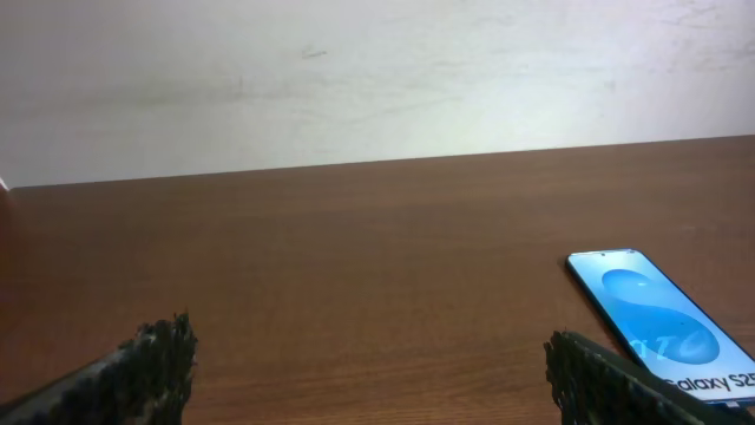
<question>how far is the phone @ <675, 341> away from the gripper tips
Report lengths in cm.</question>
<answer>Distance is 30.1 cm.</answer>
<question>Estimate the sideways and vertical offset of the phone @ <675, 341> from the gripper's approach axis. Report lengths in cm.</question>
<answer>The gripper should go 22.4 cm right and 14.0 cm down.</answer>
